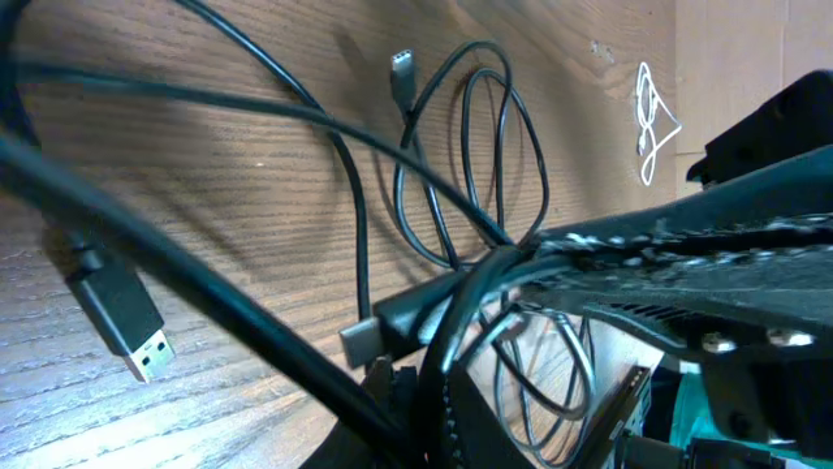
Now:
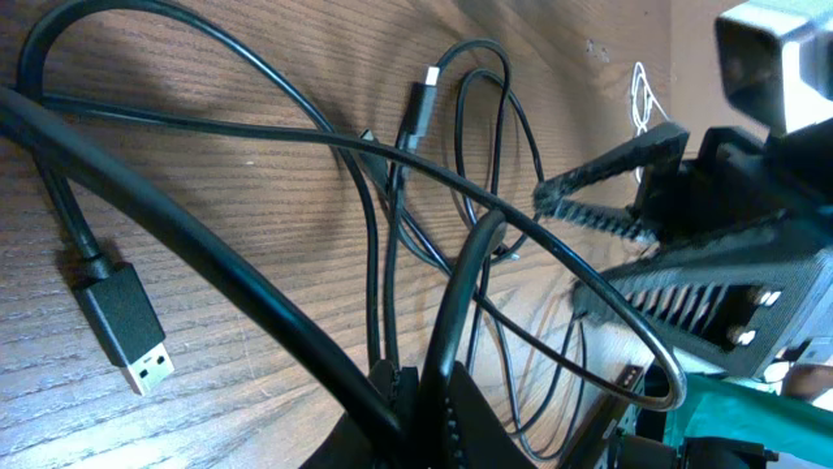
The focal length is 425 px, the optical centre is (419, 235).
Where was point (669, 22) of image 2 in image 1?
[674, 22]
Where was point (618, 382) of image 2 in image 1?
[625, 383]
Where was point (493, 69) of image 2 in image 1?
[496, 69]
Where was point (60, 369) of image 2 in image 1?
[76, 367]
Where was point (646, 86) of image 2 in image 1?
[651, 87]
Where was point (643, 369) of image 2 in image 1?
[650, 370]
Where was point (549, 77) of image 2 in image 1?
[554, 78]
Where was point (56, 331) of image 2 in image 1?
[73, 330]
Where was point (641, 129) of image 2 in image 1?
[646, 129]
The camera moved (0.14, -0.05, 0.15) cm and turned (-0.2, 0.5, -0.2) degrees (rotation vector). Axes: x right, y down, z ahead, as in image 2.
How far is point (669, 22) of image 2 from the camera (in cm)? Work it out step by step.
Match in image 1: (674, 22)
Lens distortion: small
Without the rotation = (674, 22) rotated by (0.2, -0.5, 0.2) degrees = (670, 22)
Shift in x = 670 - 669 = 1 px, too small to triangulate
Estimated depth ≈ 83.6 cm
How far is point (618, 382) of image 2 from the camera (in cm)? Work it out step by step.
Match in image 1: (625, 383)
Lens distortion: small
Without the rotation = (625, 383) rotated by (0.2, -0.5, 0.2) degrees = (620, 381)
Shift in x = 620 - 618 = 2 px, too small to triangulate
Estimated depth ≈ 59.5 cm
